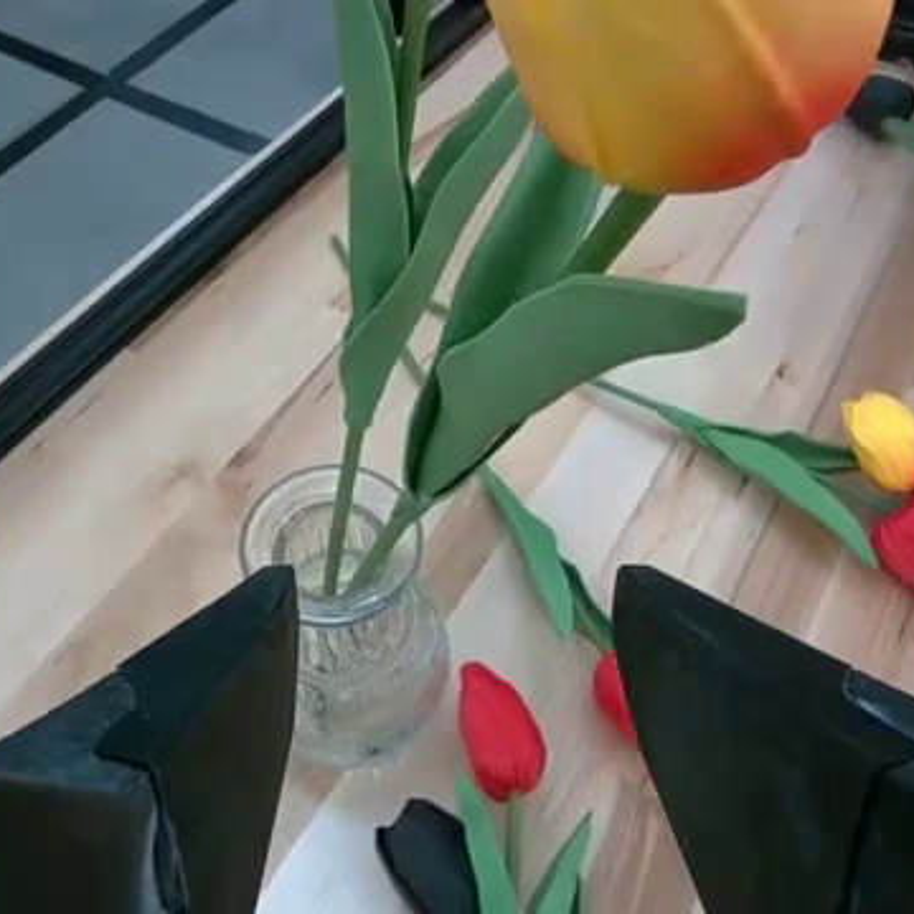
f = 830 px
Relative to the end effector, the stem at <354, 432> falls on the left.
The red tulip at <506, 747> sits 20.6 cm from the gripper's fingertips.
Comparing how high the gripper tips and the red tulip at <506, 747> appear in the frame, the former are higher.
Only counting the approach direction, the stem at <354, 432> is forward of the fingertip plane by 11.0 cm.
